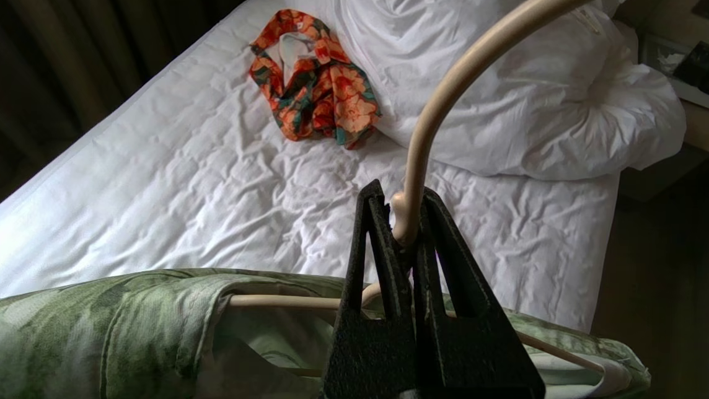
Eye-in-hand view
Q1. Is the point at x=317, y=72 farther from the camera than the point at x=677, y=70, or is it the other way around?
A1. I'd go with the point at x=677, y=70.

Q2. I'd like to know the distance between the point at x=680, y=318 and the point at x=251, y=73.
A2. Somewhere around 175.9 cm.

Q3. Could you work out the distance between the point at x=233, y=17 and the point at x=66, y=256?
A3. Close to 78.4 cm.

